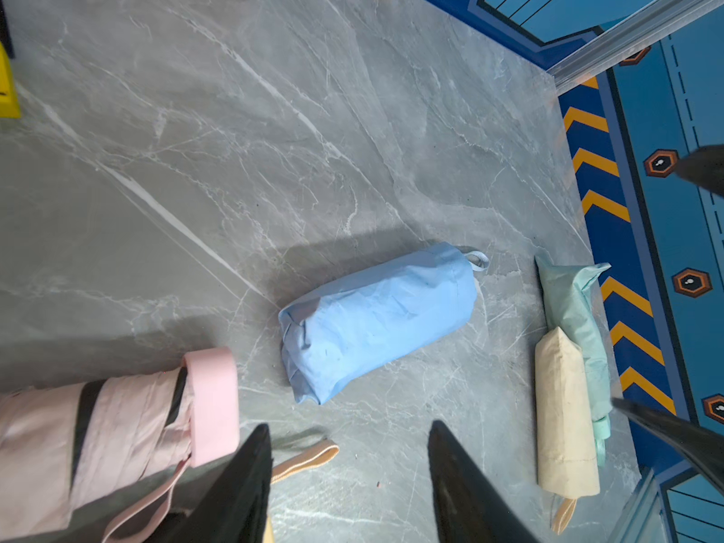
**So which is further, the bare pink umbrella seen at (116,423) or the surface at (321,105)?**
the surface at (321,105)

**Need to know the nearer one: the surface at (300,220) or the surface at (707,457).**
the surface at (707,457)

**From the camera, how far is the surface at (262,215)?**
214 mm

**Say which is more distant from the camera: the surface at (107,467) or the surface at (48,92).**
the surface at (48,92)

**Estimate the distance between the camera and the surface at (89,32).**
168 mm

